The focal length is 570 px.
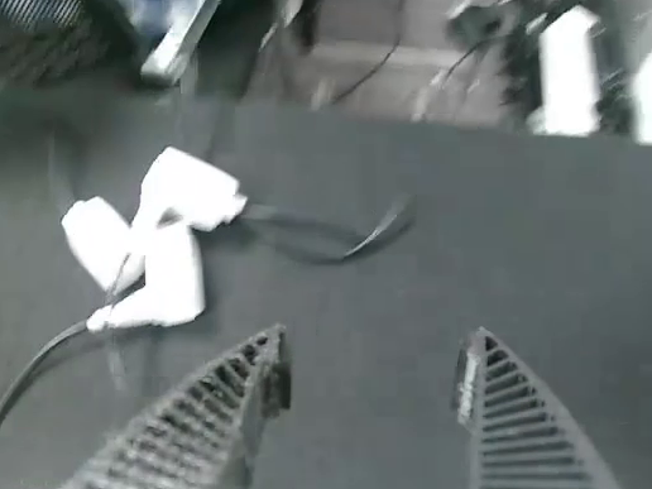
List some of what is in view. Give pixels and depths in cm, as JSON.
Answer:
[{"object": "white plugs", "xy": [153, 248], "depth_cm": 33.6}]

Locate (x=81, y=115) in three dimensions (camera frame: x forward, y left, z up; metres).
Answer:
(0.395, 0.167, 0.088)

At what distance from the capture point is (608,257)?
13.41 inches

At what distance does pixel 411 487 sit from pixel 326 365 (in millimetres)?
76

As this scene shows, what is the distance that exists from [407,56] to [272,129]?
948 millimetres

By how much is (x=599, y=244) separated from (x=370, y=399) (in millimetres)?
166

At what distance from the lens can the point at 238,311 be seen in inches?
13.23

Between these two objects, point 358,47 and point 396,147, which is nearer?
point 396,147

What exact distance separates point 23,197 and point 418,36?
107.1cm

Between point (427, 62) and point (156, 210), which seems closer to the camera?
point (156, 210)

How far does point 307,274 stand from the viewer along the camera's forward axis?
0.343 metres

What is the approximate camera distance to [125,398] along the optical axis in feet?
1.048

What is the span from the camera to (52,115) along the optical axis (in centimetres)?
39.6

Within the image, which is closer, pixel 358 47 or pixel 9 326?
pixel 9 326

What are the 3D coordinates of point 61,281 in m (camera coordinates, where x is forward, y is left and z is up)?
(0.349, 0.160, -0.022)

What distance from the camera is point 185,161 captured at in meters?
0.362

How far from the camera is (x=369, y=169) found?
36.9 cm

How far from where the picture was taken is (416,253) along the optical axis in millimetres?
346
